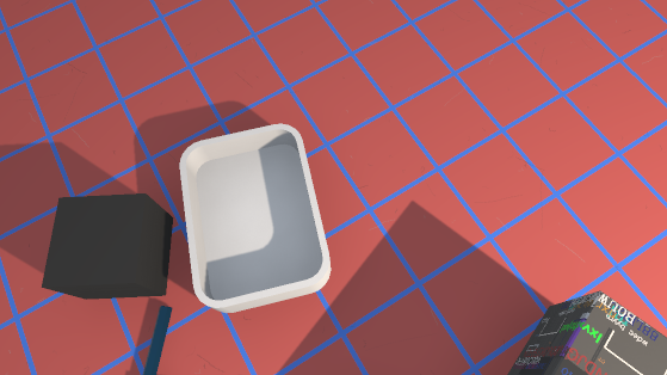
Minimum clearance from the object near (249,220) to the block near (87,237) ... 0.6 inches
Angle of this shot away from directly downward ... 19°
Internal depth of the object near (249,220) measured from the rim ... 0.9 inches
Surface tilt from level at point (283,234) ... 0°
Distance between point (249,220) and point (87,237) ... 3.6 inches
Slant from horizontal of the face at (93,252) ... 0°
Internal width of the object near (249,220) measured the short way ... 2.7 inches
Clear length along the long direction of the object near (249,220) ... 3.7 inches
